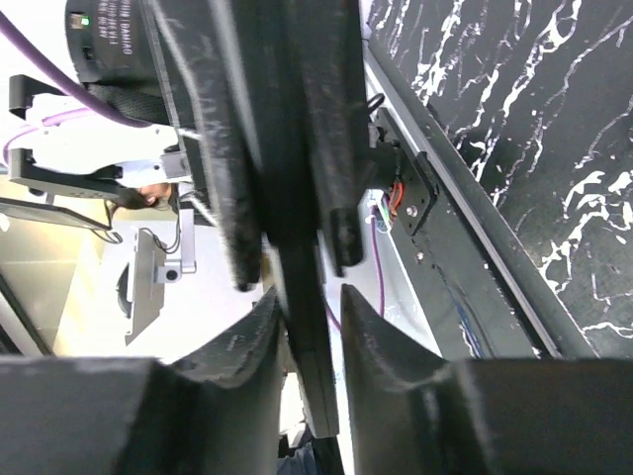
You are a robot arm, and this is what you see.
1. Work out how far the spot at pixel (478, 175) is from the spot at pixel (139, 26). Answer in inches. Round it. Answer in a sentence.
The distance from the spot at pixel (478, 175) to the spot at pixel (139, 26) is 12 inches.
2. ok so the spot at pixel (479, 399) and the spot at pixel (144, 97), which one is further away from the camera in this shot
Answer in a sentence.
Of the spot at pixel (479, 399) and the spot at pixel (144, 97), the one farther from the camera is the spot at pixel (144, 97).
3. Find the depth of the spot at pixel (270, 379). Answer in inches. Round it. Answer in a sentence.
The distance between the lens and the spot at pixel (270, 379) is 3 inches.
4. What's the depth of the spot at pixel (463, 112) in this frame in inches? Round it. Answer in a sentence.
From where the picture was taken, the spot at pixel (463, 112) is about 15 inches away.
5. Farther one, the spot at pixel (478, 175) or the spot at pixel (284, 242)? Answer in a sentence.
For the spot at pixel (478, 175) versus the spot at pixel (284, 242), the deeper object is the spot at pixel (478, 175).
